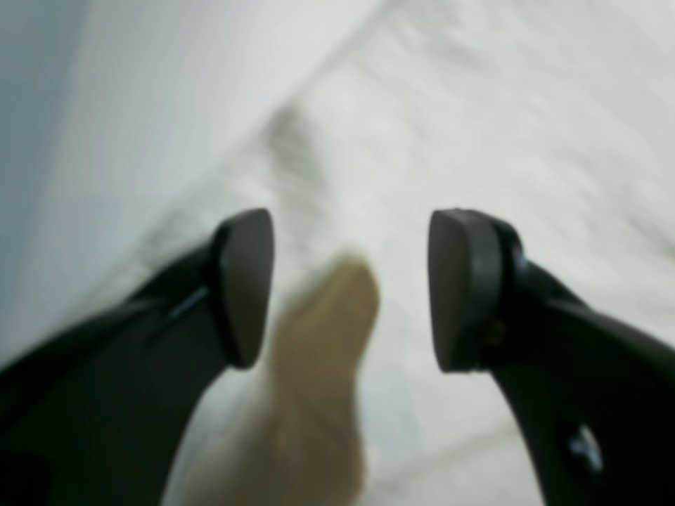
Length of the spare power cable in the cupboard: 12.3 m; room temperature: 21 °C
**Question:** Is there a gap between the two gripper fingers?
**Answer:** Yes, the two fingers are held apart.

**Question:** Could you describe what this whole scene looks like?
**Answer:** Two dark gripper fingers reach in from the lower left and lower right over a pale, whitish surface that looks like cloth. A blurry brownish patch lies between them, and a smoother bluish-grey area fills the upper left.

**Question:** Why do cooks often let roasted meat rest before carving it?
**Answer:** Resting helps the meat hold on to more of its juices when it is cut.

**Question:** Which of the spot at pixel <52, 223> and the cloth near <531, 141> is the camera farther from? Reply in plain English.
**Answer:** When the spot at pixel <52, 223> and the cloth near <531, 141> are compared by camera distance, the farther is the cloth near <531, 141>.

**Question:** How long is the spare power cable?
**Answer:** The spare power cable is 12.3 m long.

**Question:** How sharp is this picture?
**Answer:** Quite blurry and soft.

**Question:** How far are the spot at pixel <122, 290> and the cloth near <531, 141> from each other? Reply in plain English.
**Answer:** The straight-line distance between the spot at pixel <122, 290> and the cloth near <531, 141> is 6.5 in.

